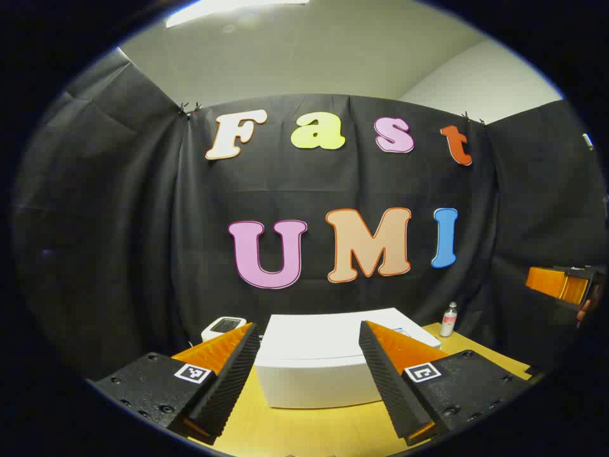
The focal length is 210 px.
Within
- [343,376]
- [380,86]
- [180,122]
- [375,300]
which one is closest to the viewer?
[343,376]

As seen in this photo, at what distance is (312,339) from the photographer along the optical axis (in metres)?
0.38

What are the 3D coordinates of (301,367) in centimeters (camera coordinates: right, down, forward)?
(-0.7, 27.4, 27.5)

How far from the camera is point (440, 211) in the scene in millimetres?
701

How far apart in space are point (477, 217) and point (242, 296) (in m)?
1.12

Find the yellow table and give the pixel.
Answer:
(309, 431)

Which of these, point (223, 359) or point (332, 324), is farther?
point (332, 324)

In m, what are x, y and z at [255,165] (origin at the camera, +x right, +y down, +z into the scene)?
(-0.204, -0.294, 0.790)

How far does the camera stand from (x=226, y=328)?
55.1 cm

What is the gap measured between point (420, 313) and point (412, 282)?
182 millimetres

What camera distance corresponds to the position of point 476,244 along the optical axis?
679 mm

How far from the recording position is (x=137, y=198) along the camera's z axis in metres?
0.60

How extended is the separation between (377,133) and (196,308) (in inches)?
45.76

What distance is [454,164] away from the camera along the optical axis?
71.9cm

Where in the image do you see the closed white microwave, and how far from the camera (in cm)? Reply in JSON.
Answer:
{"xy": [316, 368], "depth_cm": 27.4}

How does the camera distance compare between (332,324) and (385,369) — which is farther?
(332,324)

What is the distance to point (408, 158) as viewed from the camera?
0.72 metres

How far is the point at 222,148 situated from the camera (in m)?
0.82

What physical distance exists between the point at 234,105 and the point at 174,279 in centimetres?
104.9
